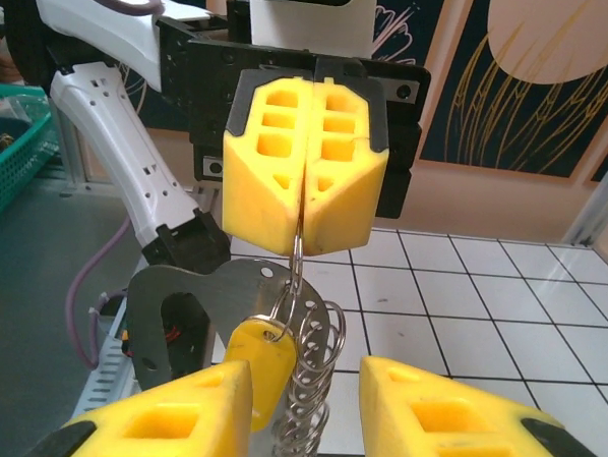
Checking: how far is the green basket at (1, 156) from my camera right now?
Roughly 56.8 centimeters.

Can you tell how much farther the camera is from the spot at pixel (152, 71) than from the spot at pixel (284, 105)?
Close to 15.8 centimeters.

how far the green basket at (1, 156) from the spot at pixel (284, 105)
Estimated: 61.2 centimeters.

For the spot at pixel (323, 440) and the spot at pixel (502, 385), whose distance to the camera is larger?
I'd go with the spot at pixel (502, 385).

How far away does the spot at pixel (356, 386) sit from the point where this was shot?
It's about 47.6 centimeters away.

